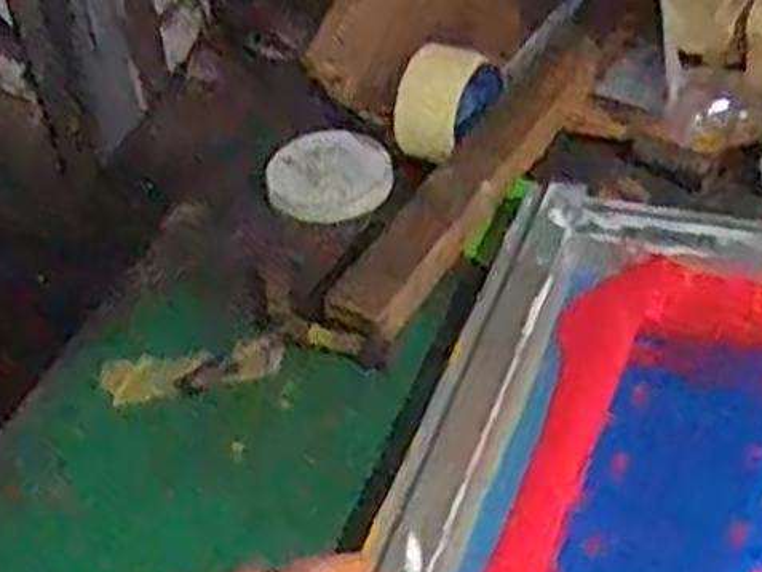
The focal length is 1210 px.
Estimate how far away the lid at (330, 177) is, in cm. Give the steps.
Edges: (264, 177), (394, 177)
True span ≈ 9.7 cm
Apparent span = 394 - 264 = 130 px
Distance from the camera = focal length · true span / apparent span = 1210 · 9.7 / 130 = 90.3 cm
